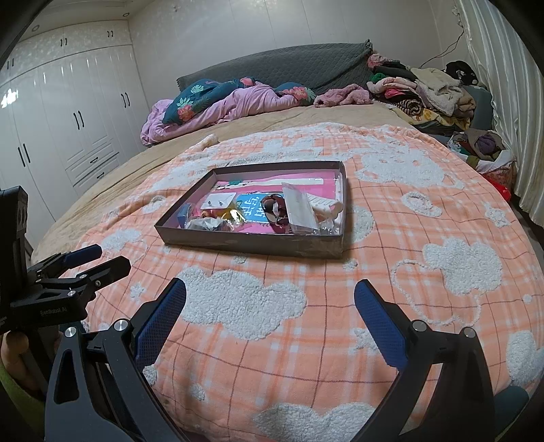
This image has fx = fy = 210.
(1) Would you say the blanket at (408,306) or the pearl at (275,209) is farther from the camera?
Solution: the pearl
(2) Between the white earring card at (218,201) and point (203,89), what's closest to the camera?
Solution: the white earring card at (218,201)
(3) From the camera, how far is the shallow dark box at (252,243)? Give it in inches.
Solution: 10.8 inches
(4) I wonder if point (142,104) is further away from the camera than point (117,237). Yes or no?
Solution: yes
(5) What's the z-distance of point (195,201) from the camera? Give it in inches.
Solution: 16.9 inches
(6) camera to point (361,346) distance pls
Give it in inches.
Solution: 6.2 inches
